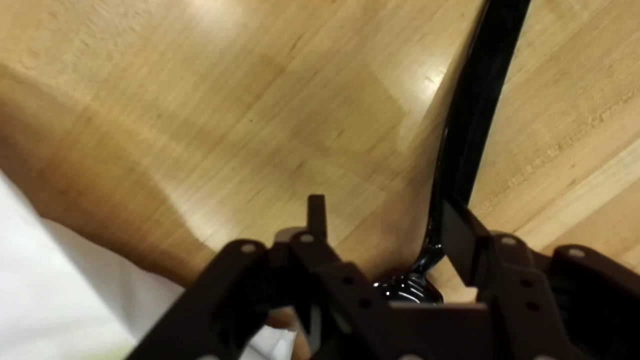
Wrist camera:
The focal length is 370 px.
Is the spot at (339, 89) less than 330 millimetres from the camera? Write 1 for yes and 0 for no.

1

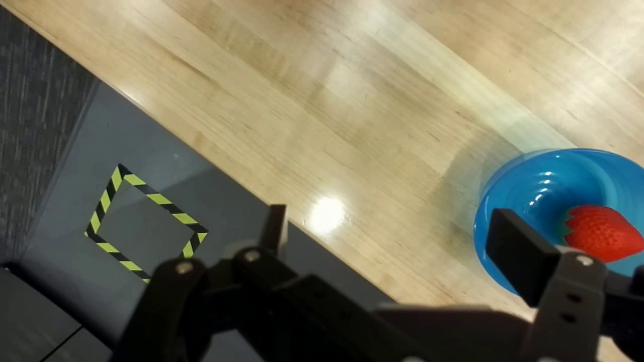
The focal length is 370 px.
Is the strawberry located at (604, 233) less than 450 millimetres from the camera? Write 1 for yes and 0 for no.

1

